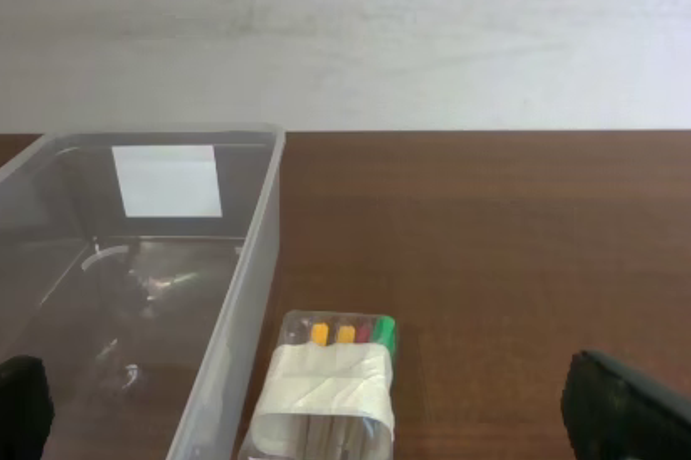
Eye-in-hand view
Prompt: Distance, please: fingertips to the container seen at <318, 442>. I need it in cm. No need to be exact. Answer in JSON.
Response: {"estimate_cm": 20}

